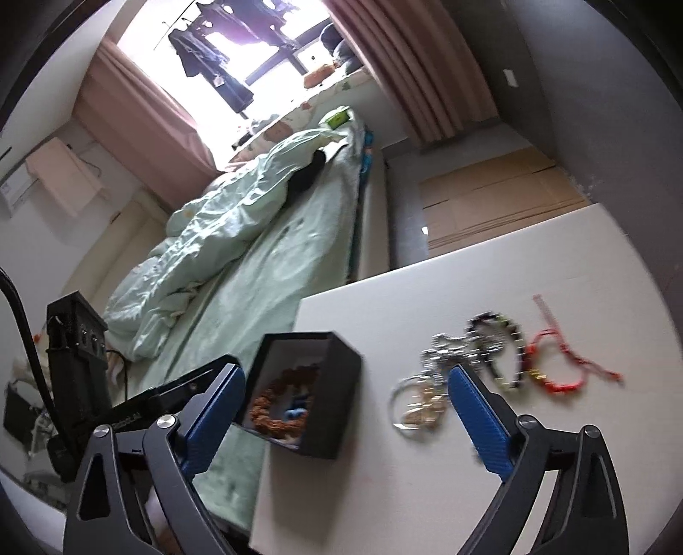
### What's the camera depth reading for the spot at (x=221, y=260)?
70.6 centimetres

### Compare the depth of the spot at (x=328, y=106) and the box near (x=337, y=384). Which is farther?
the spot at (x=328, y=106)

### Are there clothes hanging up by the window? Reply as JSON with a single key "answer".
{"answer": "yes"}

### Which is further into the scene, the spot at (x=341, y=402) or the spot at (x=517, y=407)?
the spot at (x=341, y=402)

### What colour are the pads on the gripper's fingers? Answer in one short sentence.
The finger pads are blue.

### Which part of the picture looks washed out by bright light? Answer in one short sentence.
The window area at the top is washed out by daylight.

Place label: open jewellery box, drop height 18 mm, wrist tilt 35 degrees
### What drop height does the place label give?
18 mm

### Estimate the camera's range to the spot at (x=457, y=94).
105.6 centimetres

